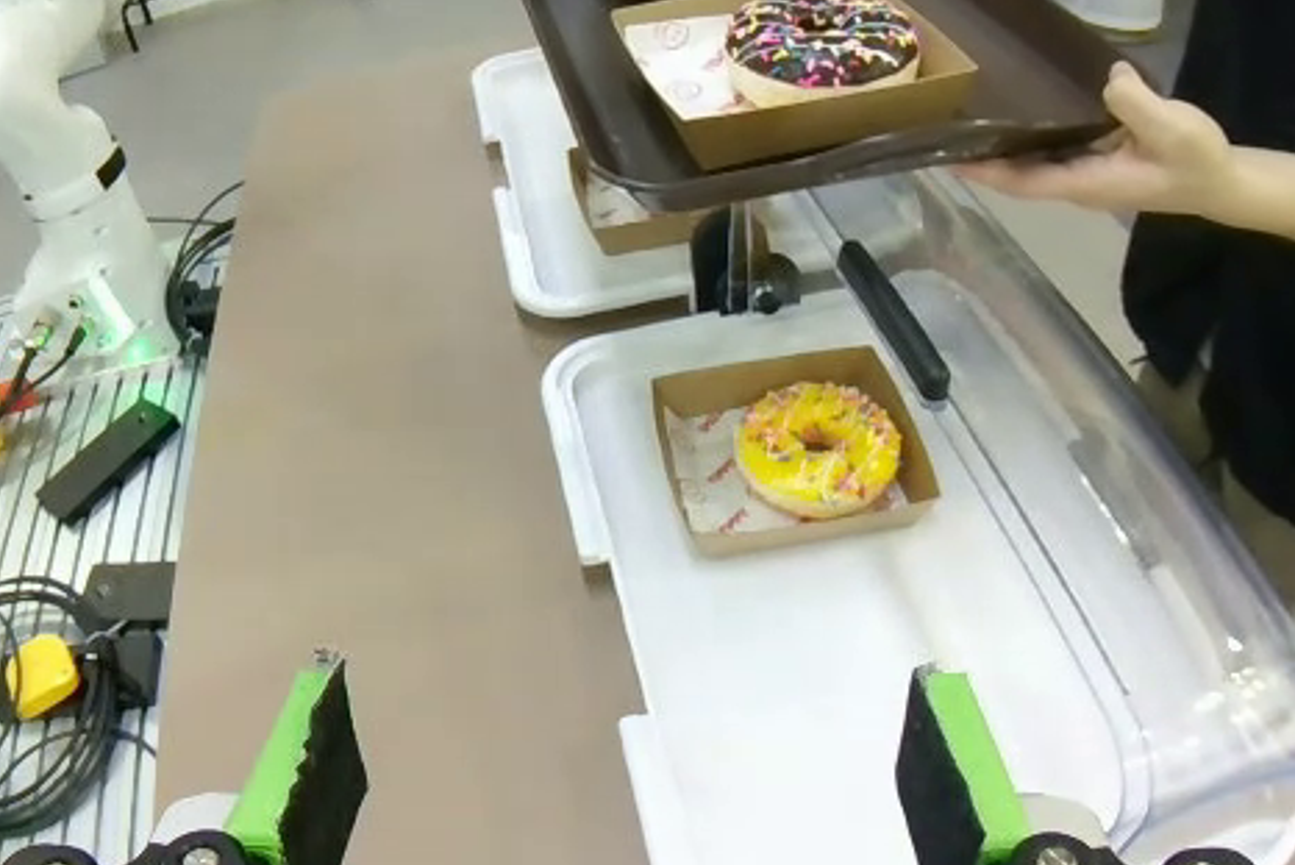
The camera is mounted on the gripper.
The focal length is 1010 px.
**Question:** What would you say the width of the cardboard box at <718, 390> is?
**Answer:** 14.9 cm.

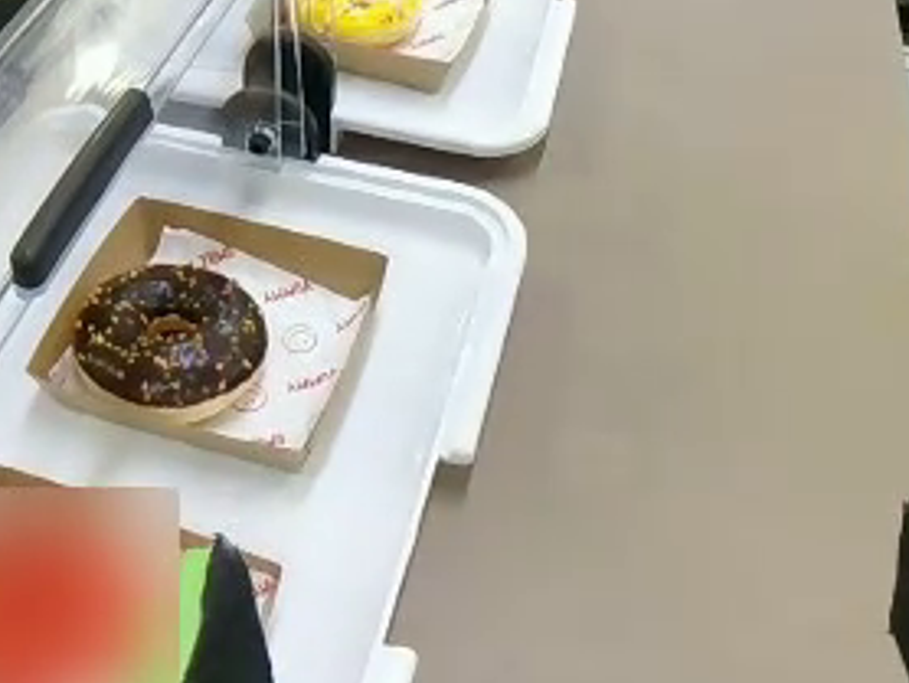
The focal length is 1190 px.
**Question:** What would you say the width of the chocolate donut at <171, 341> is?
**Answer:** 9.1 cm.

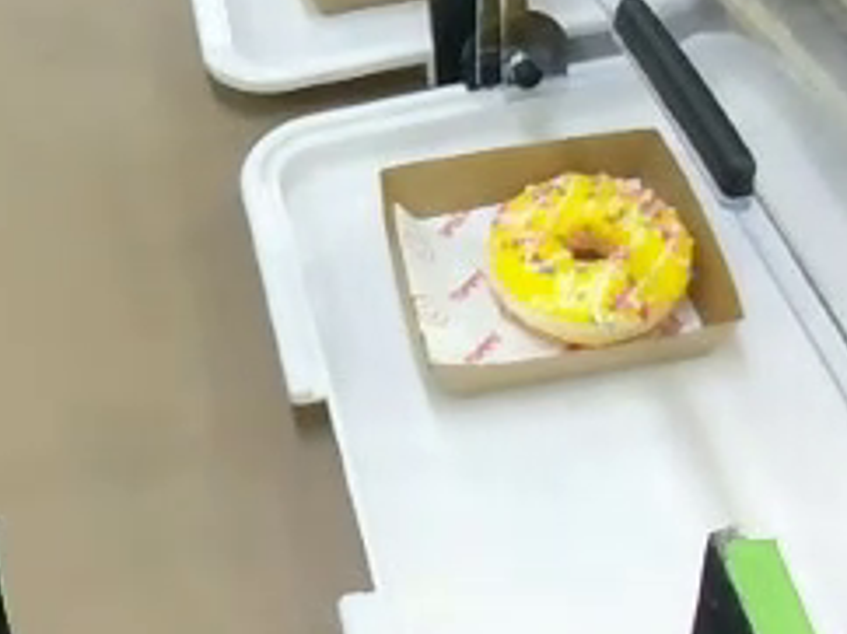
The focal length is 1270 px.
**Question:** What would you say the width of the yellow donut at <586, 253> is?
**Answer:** 9.1 cm.

